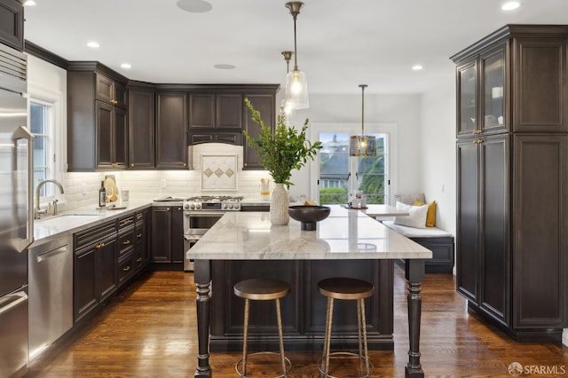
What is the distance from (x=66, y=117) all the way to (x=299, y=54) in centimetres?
280

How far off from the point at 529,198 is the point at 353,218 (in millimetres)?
1476

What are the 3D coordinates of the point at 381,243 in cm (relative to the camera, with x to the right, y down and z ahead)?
(62, 35, 270)

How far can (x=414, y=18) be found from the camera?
3.47 meters

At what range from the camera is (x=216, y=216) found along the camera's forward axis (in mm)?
5957

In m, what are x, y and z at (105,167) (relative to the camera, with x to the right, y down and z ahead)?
(-2.22, -0.27, 5.23)

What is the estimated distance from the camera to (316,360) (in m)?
3.14

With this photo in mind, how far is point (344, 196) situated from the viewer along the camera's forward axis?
7203mm

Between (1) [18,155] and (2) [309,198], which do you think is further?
(2) [309,198]

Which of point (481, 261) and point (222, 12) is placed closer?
point (222, 12)

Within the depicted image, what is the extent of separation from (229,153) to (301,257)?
14.4 ft

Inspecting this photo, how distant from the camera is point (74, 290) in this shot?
3.64 m

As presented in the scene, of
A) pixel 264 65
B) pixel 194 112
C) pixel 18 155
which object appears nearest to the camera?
pixel 18 155

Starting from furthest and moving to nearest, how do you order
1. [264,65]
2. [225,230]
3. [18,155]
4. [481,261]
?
[264,65] → [481,261] → [225,230] → [18,155]

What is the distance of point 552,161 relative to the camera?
3.52 m

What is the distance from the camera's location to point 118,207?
17.3 ft

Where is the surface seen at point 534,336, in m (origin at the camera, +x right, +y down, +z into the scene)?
(2.11, 1.24, 3.54)

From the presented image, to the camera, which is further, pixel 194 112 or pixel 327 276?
pixel 194 112

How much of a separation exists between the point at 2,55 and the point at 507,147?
12.5 ft

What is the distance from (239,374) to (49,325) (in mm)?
1542

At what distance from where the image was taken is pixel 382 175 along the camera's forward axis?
23.7 ft

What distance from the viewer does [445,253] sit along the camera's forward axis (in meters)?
5.88

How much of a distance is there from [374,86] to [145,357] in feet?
16.1
